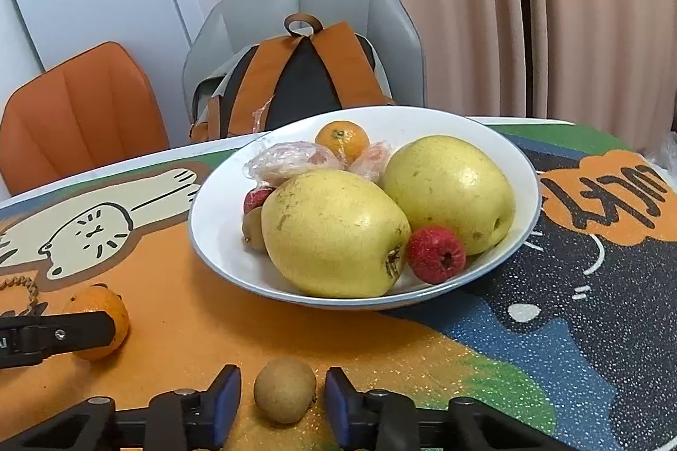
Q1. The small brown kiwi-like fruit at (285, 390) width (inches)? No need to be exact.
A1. 1 inch.

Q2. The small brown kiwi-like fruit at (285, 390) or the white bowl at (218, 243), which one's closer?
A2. The small brown kiwi-like fruit.

